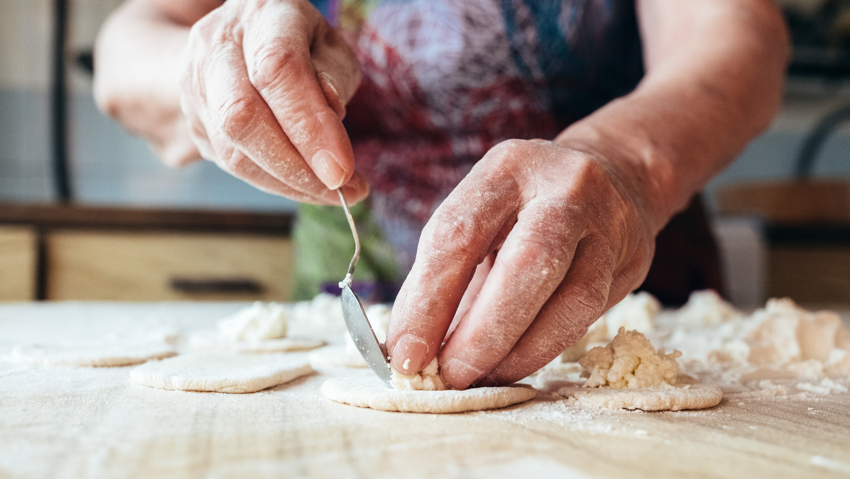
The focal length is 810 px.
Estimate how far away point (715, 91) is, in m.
0.447
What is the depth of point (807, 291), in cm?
104.1
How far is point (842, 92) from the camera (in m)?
1.289
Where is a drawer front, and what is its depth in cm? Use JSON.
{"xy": [166, 266], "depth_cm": 89.2}
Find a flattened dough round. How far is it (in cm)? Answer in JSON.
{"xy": [422, 399], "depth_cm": 30.0}
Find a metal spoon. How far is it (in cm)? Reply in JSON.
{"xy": [359, 312], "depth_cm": 32.8}
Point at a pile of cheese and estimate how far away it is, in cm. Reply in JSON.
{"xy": [629, 363], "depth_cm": 33.3}
